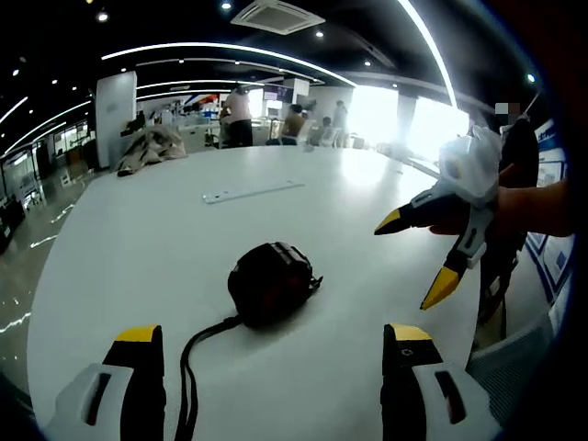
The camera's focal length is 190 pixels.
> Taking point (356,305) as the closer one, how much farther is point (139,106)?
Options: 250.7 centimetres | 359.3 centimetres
359.3 centimetres
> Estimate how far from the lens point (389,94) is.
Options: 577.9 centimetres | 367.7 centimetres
367.7 centimetres
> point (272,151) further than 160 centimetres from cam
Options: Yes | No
No
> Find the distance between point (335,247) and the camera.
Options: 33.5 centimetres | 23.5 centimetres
33.5 centimetres
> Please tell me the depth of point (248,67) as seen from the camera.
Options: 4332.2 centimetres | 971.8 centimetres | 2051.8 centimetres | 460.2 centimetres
460.2 centimetres
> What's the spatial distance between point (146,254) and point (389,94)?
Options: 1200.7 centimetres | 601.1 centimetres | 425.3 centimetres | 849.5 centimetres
601.1 centimetres
